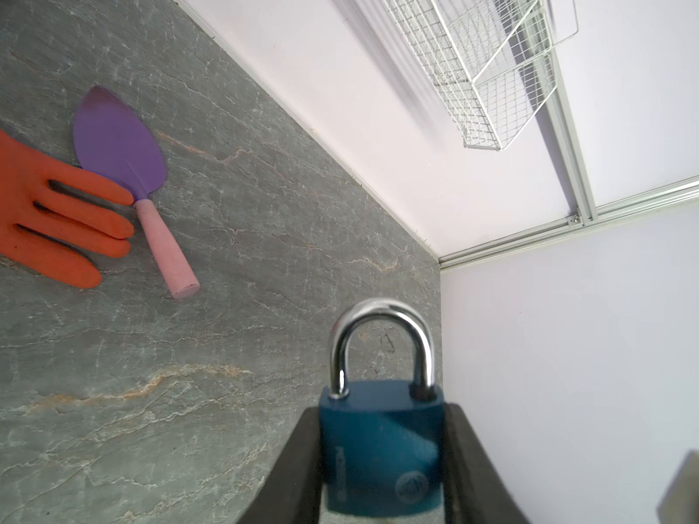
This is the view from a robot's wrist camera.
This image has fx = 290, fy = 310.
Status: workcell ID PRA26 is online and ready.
Can you tell how far the purple trowel at (124, 149) is from the camera? 328 millimetres
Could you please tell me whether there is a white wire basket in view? Yes, there is.
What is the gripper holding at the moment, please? A blue padlock.
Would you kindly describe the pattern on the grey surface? It has a stone-like pattern with pale and rusty-brown veins.
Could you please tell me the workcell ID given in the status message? PRA26
